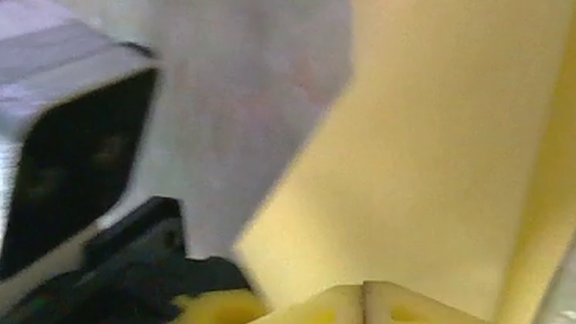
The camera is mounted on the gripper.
In the plane perpendicular to the gripper's axis, the tool must move to align with the folded layers @ (504, 90) by 2.6 cm right and 2.2 cm up.
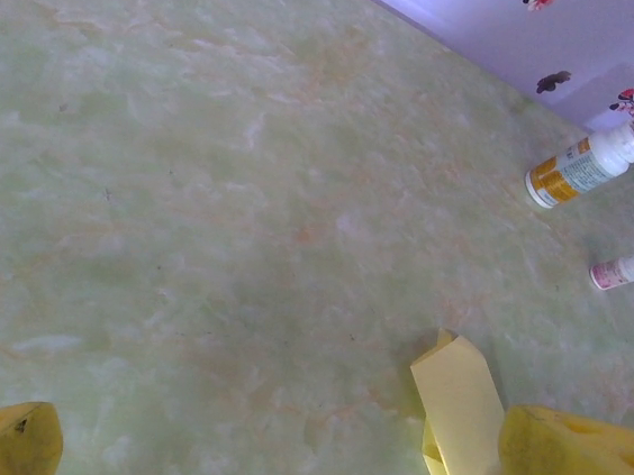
In the plane perpendicular to the gripper's axis, the tool must move to align with the folded paper @ (462, 402) by 13.1 cm right and 17.1 cm down.
